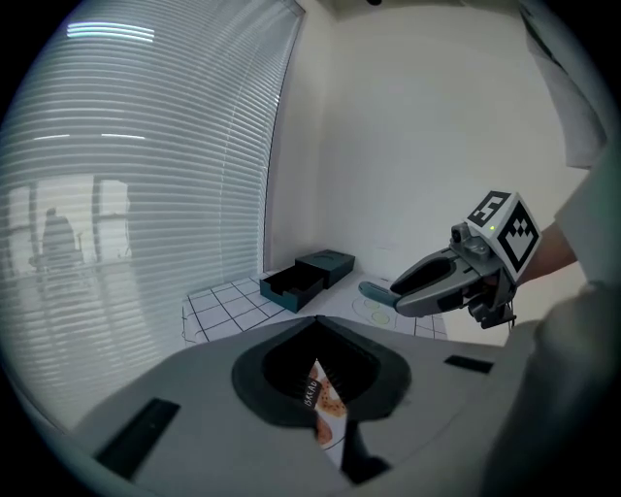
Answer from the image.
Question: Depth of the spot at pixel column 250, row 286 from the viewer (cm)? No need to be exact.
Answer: ~43cm.

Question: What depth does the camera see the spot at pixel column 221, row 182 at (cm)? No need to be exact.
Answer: ~38cm.

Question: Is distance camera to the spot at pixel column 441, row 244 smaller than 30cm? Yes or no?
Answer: No.

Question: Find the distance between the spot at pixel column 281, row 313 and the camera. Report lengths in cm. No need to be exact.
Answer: ~33cm.

